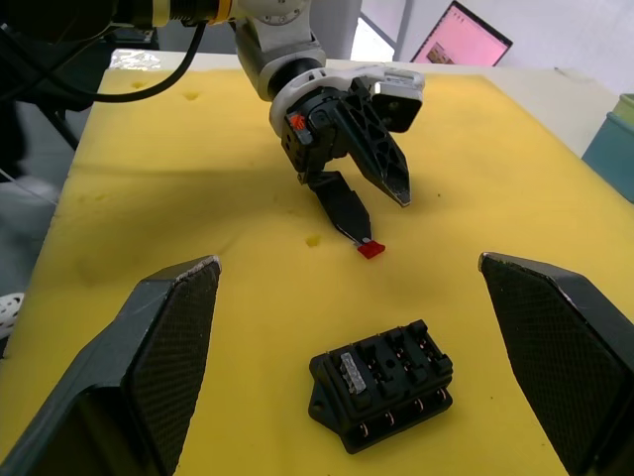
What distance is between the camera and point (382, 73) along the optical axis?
30.1 cm

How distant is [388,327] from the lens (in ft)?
0.789

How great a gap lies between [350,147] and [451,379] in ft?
0.500

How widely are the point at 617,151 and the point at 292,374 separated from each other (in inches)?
17.14

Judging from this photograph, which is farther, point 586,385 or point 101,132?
point 101,132

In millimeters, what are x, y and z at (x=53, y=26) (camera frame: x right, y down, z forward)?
(-143, -114, 208)

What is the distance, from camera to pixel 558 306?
72 mm

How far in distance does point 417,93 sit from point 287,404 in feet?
0.788

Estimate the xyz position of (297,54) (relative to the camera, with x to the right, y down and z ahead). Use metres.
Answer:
(-0.016, -0.138, 0.295)

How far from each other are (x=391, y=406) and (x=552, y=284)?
0.138 meters

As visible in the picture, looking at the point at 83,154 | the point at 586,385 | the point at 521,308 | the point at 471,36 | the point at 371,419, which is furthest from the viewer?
the point at 471,36

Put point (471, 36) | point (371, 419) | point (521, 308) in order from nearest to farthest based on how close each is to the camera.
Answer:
point (521, 308) < point (371, 419) < point (471, 36)

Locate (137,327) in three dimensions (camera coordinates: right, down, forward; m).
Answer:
(-0.030, 0.015, 0.064)

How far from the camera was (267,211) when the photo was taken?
0.299 metres

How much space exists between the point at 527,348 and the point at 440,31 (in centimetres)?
117.6

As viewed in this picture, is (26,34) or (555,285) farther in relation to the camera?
(26,34)

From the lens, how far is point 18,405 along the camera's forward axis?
0.599 feet

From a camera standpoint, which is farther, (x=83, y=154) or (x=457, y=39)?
(x=457, y=39)

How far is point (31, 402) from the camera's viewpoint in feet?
0.603

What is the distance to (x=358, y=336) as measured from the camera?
234 mm

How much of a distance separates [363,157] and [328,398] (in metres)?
0.144

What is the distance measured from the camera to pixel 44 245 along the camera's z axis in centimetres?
25.5

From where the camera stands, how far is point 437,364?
0.656ft
